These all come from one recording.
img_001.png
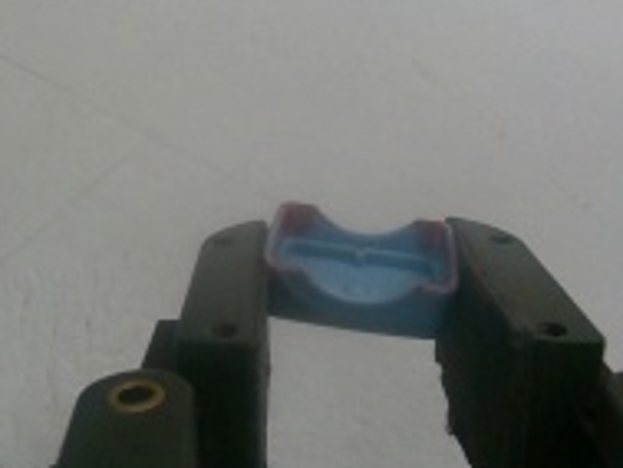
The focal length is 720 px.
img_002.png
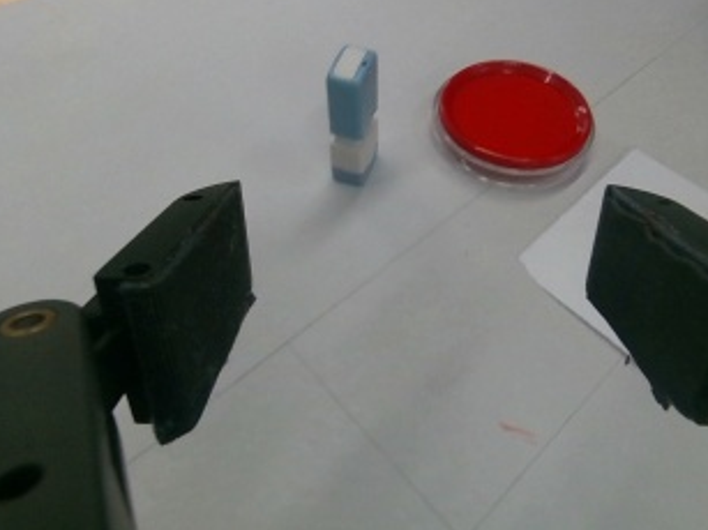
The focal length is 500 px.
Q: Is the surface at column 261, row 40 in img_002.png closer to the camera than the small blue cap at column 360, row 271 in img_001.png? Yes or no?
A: No.
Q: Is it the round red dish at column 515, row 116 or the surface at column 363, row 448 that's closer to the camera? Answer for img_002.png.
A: The surface at column 363, row 448.
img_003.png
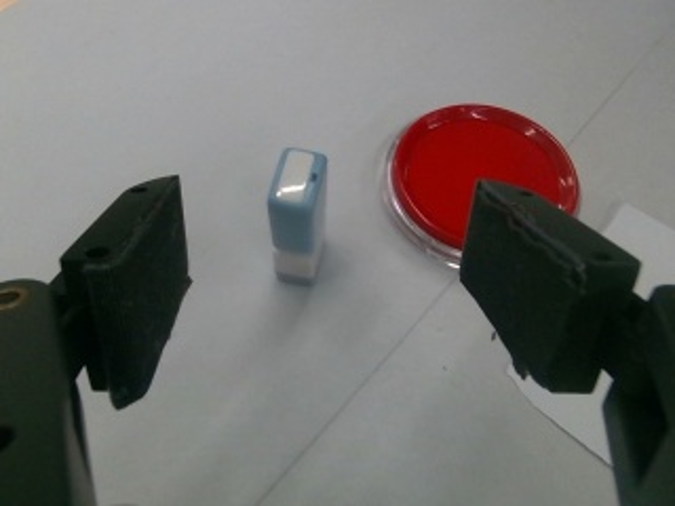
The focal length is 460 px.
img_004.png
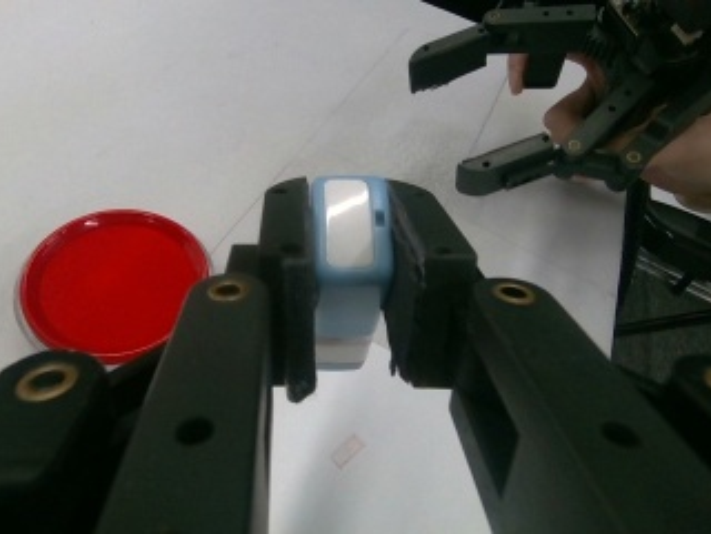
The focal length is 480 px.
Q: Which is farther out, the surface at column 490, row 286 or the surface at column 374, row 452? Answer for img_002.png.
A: The surface at column 490, row 286.
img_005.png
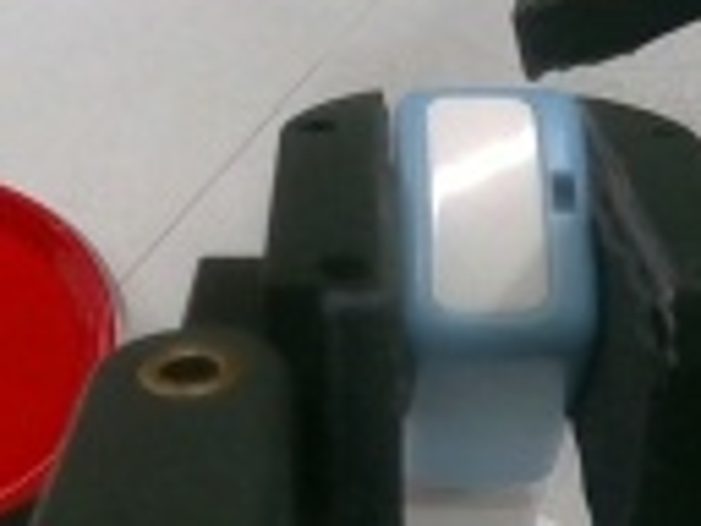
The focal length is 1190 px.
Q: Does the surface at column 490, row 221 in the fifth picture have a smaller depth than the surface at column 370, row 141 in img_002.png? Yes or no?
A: Yes.
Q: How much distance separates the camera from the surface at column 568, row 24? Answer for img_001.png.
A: 0.281m.
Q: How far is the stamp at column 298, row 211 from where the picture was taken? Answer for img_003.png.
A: 0.135m.
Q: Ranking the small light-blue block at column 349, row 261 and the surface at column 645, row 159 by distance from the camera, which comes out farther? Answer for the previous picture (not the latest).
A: The surface at column 645, row 159.
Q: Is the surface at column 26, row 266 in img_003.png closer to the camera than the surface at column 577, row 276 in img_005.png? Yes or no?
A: No.
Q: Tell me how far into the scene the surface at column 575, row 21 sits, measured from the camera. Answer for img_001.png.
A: 0.284m.
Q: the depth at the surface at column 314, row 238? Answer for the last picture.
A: 0.093m.
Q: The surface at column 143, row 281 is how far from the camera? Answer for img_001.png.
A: 0.164m.
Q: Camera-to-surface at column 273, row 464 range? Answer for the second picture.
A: 0.170m.
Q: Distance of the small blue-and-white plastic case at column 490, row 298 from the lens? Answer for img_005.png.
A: 0.101m.
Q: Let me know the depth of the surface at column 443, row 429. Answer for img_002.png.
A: 0.174m.
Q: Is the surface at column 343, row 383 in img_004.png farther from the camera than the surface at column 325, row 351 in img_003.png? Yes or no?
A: Yes.
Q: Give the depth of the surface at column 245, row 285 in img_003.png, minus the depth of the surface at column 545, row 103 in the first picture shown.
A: -0.061m.
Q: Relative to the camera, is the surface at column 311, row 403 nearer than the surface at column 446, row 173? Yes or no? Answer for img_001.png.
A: Yes.
